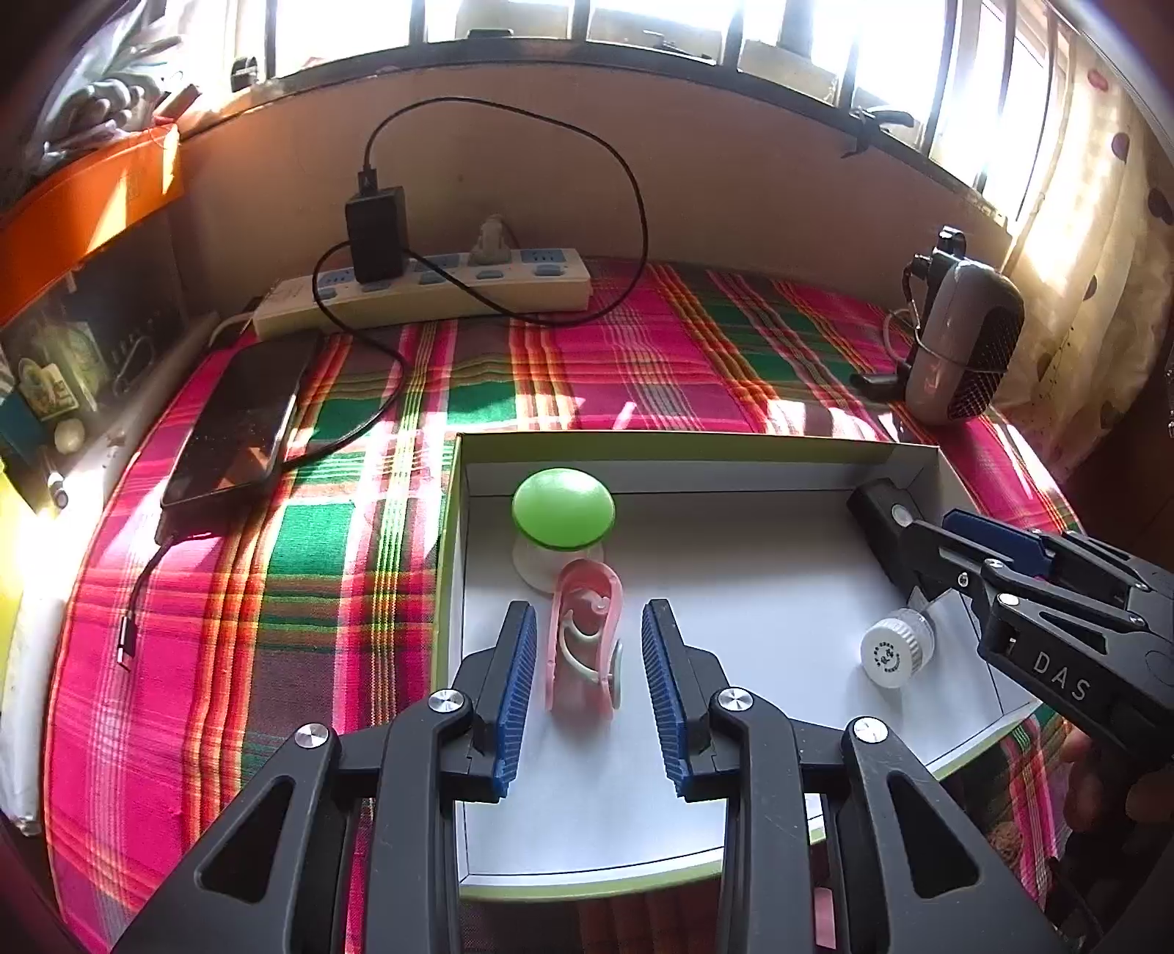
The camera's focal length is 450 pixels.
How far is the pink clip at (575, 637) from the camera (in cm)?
13.2
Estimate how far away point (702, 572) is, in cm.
16.9
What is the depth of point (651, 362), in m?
0.26
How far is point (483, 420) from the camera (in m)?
0.21
